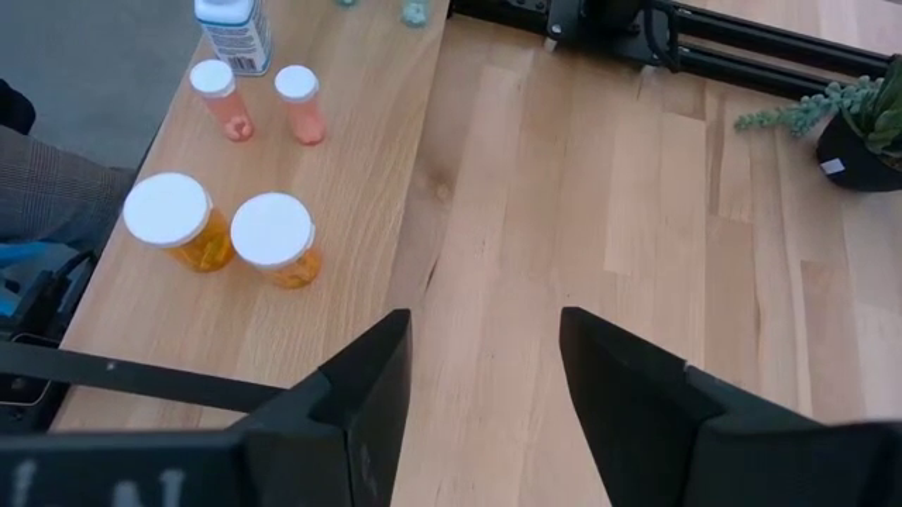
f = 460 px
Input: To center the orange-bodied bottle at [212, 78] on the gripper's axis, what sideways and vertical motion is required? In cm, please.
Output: 16.9 left, 5.6 up
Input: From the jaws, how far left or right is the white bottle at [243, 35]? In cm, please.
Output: 16.3 left
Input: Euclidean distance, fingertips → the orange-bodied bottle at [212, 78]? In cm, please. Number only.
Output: 28.3
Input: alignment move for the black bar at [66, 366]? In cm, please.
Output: 15.1 left, 4.3 down
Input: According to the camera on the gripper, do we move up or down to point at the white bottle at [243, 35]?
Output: up
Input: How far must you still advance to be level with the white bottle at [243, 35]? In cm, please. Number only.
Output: 26.4
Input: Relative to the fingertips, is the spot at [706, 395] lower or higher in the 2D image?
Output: lower
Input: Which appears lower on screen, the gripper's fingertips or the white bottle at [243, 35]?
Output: the gripper's fingertips
